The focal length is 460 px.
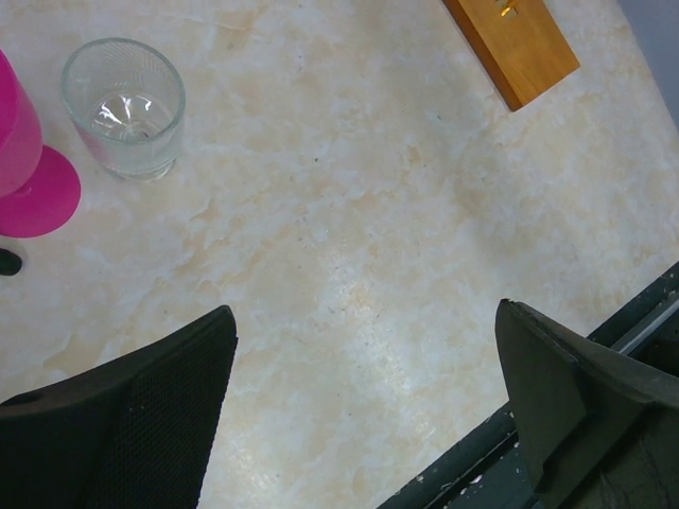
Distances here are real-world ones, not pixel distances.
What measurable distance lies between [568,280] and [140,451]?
531 millimetres

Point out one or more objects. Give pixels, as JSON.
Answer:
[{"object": "clear tumbler", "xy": [123, 105]}]

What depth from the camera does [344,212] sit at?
0.442m

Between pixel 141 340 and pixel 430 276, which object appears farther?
pixel 430 276

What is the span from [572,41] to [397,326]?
450mm

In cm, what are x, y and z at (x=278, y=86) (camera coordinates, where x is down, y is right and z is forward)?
(-15.9, -5.7, 43.8)

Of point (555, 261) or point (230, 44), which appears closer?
point (230, 44)

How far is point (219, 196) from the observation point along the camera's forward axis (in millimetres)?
407

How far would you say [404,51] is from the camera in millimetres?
490

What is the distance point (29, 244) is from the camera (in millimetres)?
357

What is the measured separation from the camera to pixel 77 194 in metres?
0.371

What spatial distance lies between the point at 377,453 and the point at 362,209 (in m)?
0.230

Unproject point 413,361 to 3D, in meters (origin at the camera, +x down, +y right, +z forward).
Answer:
(0.104, 0.072, 0.444)

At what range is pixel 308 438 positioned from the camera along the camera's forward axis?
402mm

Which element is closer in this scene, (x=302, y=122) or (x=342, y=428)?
(x=342, y=428)

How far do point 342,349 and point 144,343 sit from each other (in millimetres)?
165

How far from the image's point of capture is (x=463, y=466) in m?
0.450

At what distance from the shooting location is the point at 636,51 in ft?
2.036
